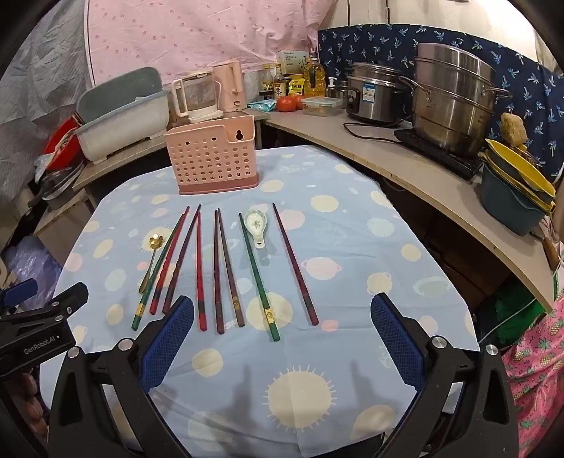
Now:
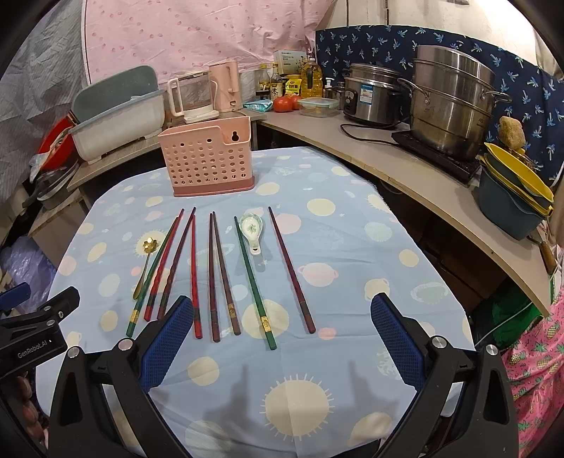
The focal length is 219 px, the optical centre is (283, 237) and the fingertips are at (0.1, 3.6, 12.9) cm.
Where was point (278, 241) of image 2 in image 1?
[282, 236]
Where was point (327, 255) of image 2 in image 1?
[330, 249]
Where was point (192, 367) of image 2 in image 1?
[196, 358]
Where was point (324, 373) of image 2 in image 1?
[327, 366]
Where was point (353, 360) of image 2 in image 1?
[355, 360]
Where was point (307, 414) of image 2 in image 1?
[310, 407]
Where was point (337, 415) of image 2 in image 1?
[340, 408]
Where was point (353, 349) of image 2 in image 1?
[355, 342]
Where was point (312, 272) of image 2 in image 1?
[315, 266]
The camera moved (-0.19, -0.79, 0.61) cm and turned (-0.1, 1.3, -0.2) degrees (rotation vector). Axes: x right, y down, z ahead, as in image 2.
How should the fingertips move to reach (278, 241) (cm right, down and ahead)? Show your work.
Match in image 1: (282, 236)
Lens distortion: small
Without the rotation = (282, 236) rotated by (0.1, -1.3, 0.2) degrees = (277, 236)
Disparity in y = 236 - 241 = -5 px, too small to triangulate
Estimated depth ≈ 33.6 cm
Right of the camera = (x - centre x) · depth / focal length = (278 - 283) · 33.6 / 219 = -0.8 cm
Down from the camera = (y - centre y) · depth / focal length = (241 - 237) · 33.6 / 219 = 0.6 cm
From the fingertips = (right, down, depth) - fingertips = (-0.8, 0.6, 33.6) - (0.1, 3.6, 12.9) = (-0.9, -3.0, 20.7) cm
Is that point where the fingertips would close? no
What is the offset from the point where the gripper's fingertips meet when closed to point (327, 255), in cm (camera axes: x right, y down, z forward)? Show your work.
Match in image 1: (330, 249)
Lens distortion: small
Without the rotation = (330, 249) rotated by (0.1, -1.3, 0.2) degrees = (325, 249)
Disparity in y = 249 - 255 = -6 px, too small to triangulate
Estimated depth ≈ 31.3 cm
Right of the camera = (x - centre x) · depth / focal length = (327 - 283) · 31.3 / 219 = 6.3 cm
Down from the camera = (y - centre y) · depth / focal length = (255 - 237) · 31.3 / 219 = 2.6 cm
From the fingertips = (right, down, depth) - fingertips = (6.3, 2.6, 31.3) - (0.1, 3.6, 12.9) = (6.2, -1.0, 18.4) cm
Is that point where the fingertips would close? no
